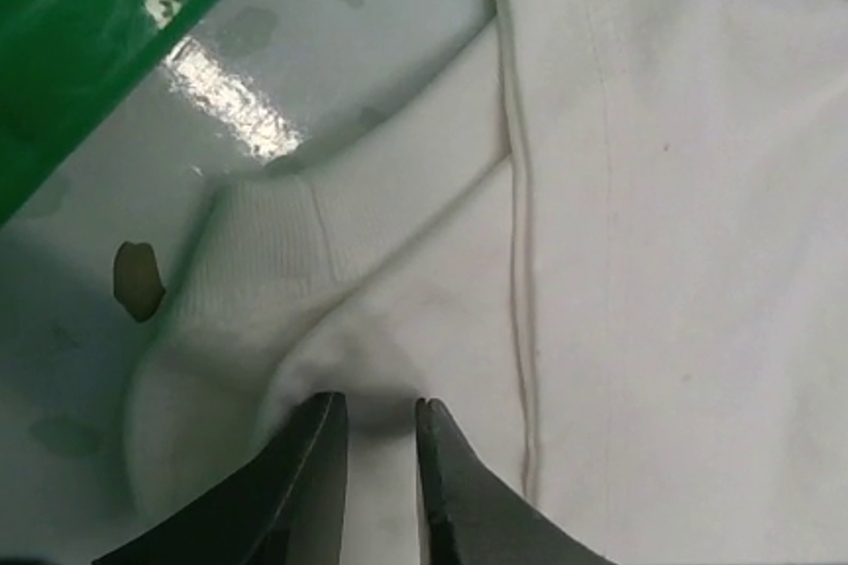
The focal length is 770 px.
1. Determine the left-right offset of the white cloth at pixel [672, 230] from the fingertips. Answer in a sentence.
The lateral shift required before the jaws line up with the white cloth at pixel [672, 230] is 2.7 inches right.
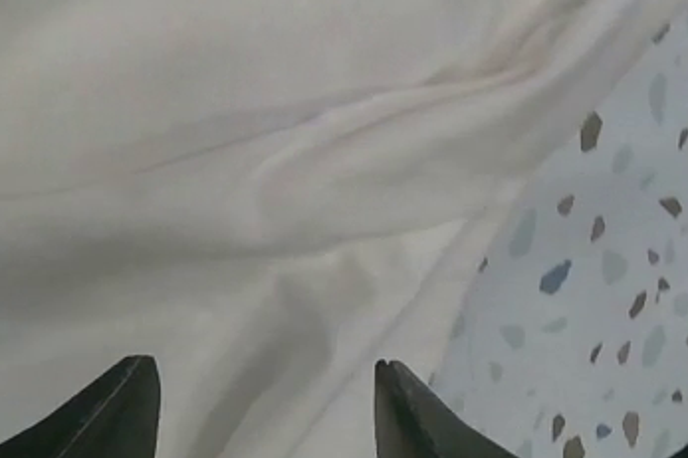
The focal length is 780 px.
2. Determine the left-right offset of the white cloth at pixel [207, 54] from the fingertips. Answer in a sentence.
The lateral shift required before the jaws line up with the white cloth is 0.8 inches left.
